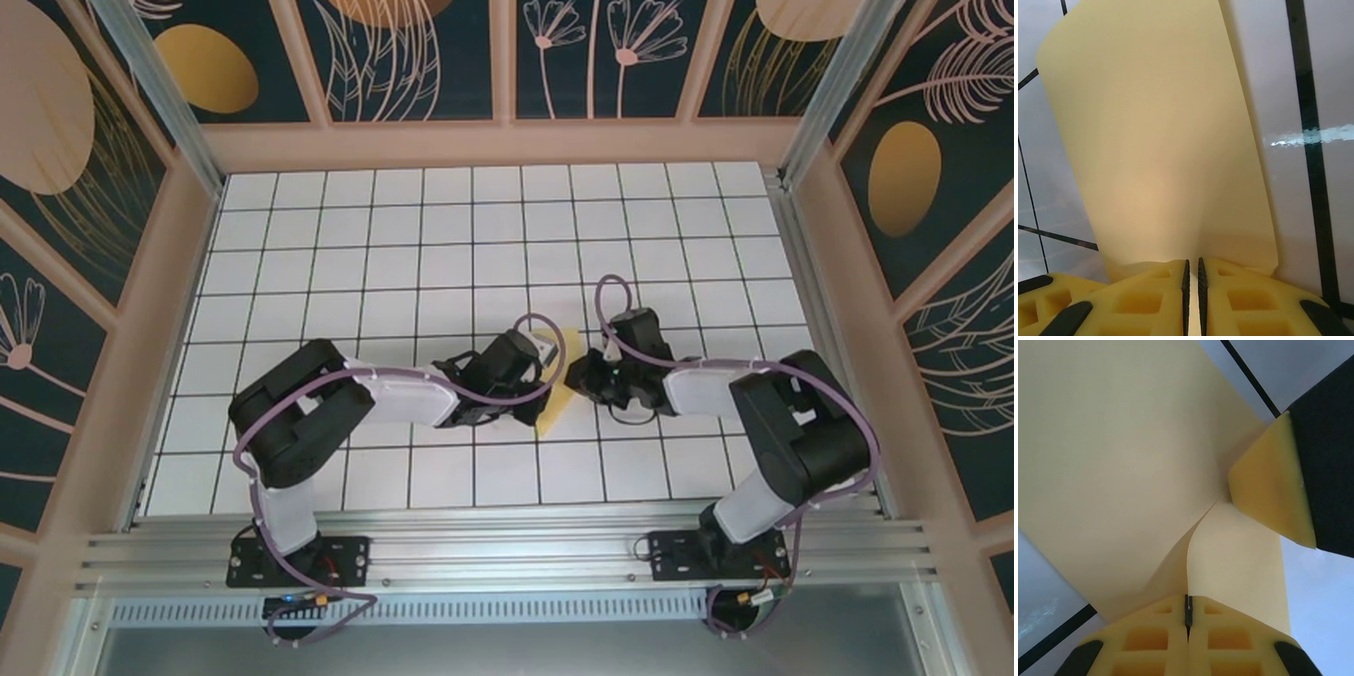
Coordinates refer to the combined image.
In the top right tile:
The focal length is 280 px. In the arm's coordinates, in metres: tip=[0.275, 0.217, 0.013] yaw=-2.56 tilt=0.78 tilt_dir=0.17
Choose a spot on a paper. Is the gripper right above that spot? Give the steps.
Paper: pixel (1154, 140)
Where the gripper would land: (1201, 269)
Offset right in the image ~ -0.021 m
Offset up in the image ~ 0.043 m
Image right, in the arm's axes = (cos(yaw), sin(yaw)) = (cos(-2.56), sin(-2.56)) = (-0.836, -0.549)
Image up, in the arm's axes = (-sin(yaw), cos(yaw)) = (0.549, -0.836)
Move = offset right * image right + offset up * image up = -0.021 * (-0.836, -0.549) + 0.043 * (0.549, -0.836) = (0.041, -0.024) m
Goal = tip + move = (0.275, 0.217) + (0.041, -0.024) = (0.316, 0.193) m
Length of the move = sqrt(0.041**2 + (-0.024)**2) = 0.048 m
Lined up (within 0.02 m)? 0.048 >= 0.02, so no
